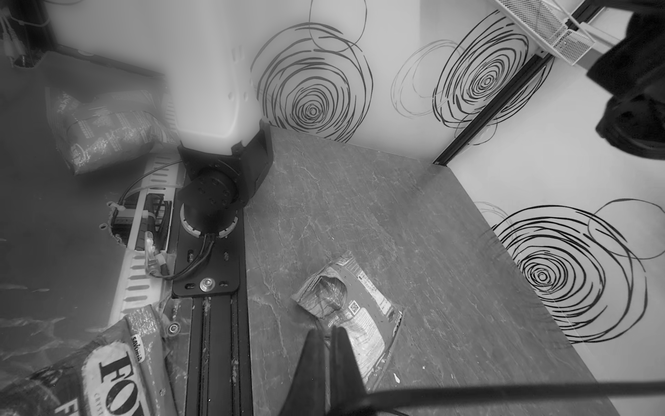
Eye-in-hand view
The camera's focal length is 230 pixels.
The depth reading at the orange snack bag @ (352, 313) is 28.6 centimetres.
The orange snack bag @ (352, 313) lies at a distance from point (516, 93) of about 80.1 centimetres.
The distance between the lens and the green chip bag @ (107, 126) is 28.2 centimetres.
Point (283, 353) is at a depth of 27.3 centimetres.
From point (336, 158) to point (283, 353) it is 39.2 centimetres.
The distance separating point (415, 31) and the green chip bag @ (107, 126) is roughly 58.4 centimetres.
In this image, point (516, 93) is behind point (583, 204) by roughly 12.4 centimetres.
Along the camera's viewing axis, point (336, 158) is 55.0 centimetres out.
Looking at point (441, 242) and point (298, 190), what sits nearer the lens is point (298, 190).
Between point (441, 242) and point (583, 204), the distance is 37.3 centimetres.
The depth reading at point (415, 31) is 51.2 centimetres.
